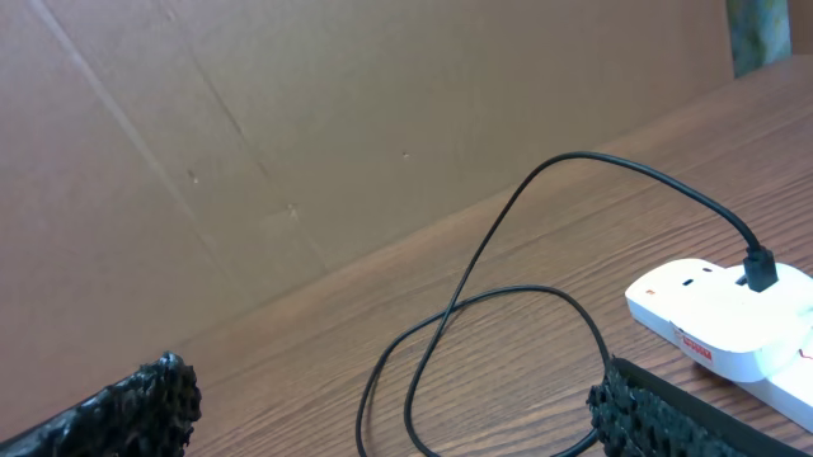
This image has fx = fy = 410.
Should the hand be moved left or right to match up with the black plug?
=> Looks like right.
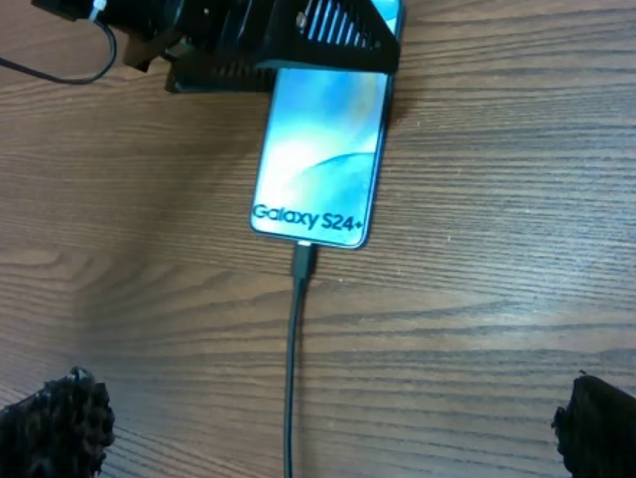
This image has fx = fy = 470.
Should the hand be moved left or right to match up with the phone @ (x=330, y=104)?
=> Looks like left.
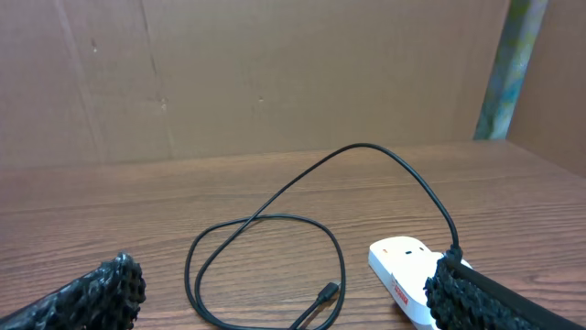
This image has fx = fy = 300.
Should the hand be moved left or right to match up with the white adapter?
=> Looks like right.
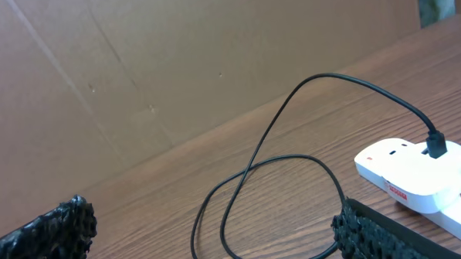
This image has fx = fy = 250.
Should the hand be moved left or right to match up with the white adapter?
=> Looks like right.
